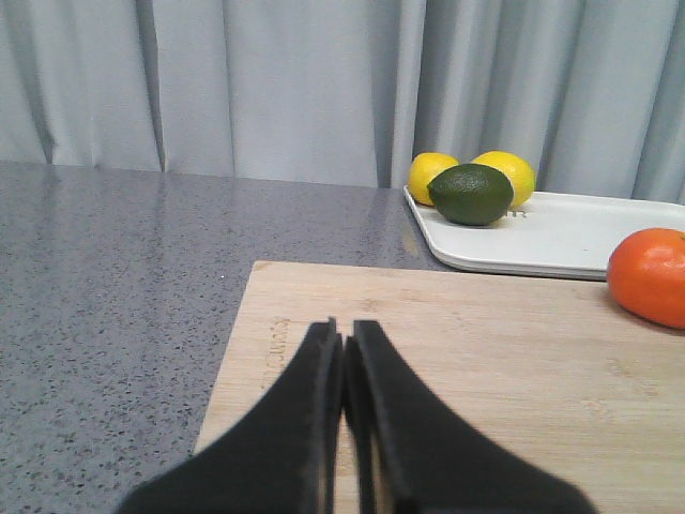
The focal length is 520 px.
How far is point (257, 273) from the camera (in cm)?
36.4
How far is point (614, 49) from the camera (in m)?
0.675
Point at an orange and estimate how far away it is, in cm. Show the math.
Pixel: (650, 276)
Edge pixels: (645, 228), (645, 318)
Apparent size = 318 - 228 = 90 px
True size ≈ 6.2 cm
Distance = focal length × true size / apparent size = 520 × 6.2 / 90 = 35.8 cm
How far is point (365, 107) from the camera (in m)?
0.675
